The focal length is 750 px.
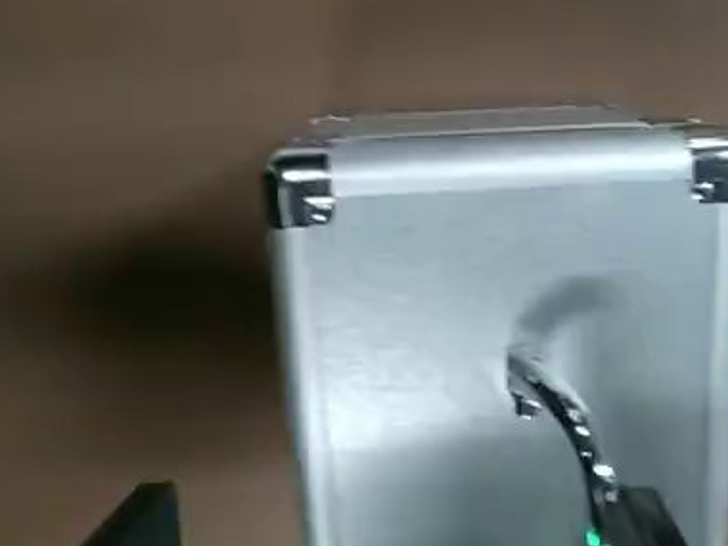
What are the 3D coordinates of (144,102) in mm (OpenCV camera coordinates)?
(-108, -85, 378)

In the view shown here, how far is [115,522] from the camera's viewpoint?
0.413ft

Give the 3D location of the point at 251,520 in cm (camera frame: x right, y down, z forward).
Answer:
(-6.4, 14.4, 44.4)

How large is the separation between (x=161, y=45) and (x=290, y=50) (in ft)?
0.203

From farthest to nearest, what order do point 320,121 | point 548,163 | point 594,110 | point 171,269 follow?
point 171,269
point 320,121
point 594,110
point 548,163

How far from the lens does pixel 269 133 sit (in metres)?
0.380

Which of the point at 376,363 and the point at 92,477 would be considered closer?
the point at 376,363

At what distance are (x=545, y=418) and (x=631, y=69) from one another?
207 mm

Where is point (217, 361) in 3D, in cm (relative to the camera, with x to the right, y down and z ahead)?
(-7.9, 4.8, 41.6)

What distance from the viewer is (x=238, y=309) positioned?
1.337 ft

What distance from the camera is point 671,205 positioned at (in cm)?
22.8

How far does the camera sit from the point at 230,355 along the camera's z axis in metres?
0.415

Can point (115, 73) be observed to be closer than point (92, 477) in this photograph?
Yes

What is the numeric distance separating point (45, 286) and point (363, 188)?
24.4 cm

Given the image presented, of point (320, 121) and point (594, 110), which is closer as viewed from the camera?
point (594, 110)

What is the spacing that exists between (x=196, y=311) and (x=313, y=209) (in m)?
0.197

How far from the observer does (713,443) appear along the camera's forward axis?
24.9 cm

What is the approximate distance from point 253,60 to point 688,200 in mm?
228

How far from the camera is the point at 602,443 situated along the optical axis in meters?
0.250

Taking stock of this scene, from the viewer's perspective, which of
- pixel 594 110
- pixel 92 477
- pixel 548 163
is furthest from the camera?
pixel 92 477

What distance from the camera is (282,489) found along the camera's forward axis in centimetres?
43.8

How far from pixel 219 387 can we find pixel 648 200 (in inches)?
10.64

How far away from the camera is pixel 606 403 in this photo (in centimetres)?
24.6
